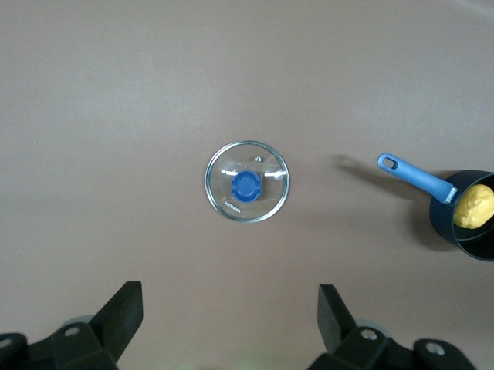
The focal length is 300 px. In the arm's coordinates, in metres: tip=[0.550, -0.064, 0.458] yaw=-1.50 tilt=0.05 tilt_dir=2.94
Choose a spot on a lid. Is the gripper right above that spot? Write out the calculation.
Lid: at (248, 179)
Spot straight below the gripper: (246, 192)
Gap right in the image ≈ 0.003 m
Gap up in the image ≈ 0.024 m
Image right, in the arm's axes = (cos(yaw), sin(yaw)) = (cos(-1.50), sin(-1.50)) = (0.071, -0.997)
Image up, in the arm's axes = (-sin(yaw), cos(yaw)) = (0.997, 0.071)
Move = gap right · image right + gap up · image up = 0.003 · (0.071, -0.997) + 0.024 · (0.997, 0.071) = (0.024, -0.001) m
Target = tip + move = (0.550, -0.064) + (0.024, -0.001) = (0.574, -0.065) m
Distance to move = √(0.024² + (-0.001)²) = 0.024 m
Lined up (within 0.02 m)? 0.024 ≥ 0.02, so no
